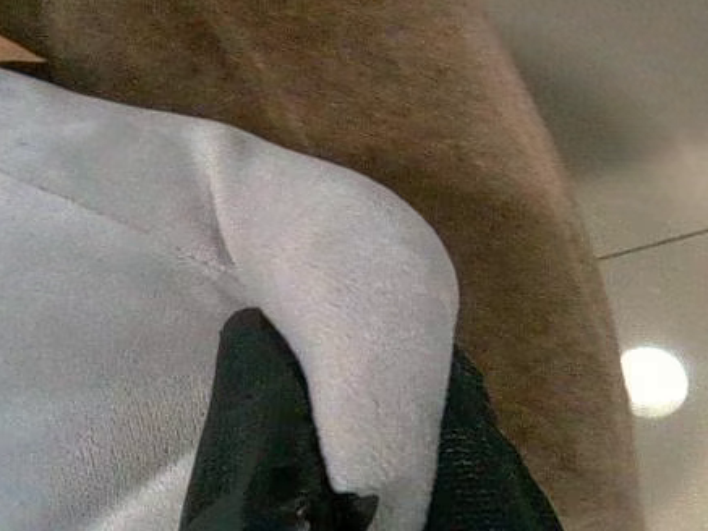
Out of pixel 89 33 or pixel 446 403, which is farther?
pixel 89 33

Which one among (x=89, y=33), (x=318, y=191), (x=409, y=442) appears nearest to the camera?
(x=409, y=442)

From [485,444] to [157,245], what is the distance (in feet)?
0.213

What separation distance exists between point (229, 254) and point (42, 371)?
34 mm

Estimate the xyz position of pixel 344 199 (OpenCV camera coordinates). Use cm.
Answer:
(-0.1, -0.8, 8.1)

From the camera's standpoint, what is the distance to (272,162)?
0.097 m

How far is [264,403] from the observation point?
6.4 cm

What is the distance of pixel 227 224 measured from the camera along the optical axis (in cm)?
9.5

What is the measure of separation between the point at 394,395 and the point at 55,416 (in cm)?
5.8

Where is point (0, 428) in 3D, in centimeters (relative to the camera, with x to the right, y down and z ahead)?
(-5.2, 2.4, 9.2)

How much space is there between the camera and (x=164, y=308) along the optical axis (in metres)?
0.100

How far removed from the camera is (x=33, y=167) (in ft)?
0.377

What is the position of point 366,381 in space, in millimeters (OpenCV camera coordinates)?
(1, 11, 63)

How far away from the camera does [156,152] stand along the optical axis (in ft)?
0.376

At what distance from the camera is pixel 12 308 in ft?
0.331

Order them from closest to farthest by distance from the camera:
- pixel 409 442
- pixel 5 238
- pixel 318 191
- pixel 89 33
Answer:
pixel 409 442 → pixel 318 191 → pixel 5 238 → pixel 89 33

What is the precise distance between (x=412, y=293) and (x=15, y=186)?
0.080 meters

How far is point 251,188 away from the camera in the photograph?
0.095 meters

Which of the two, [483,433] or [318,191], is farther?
[318,191]

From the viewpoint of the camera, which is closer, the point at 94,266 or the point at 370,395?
the point at 370,395

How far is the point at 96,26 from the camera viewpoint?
215mm

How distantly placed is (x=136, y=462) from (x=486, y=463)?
53 mm
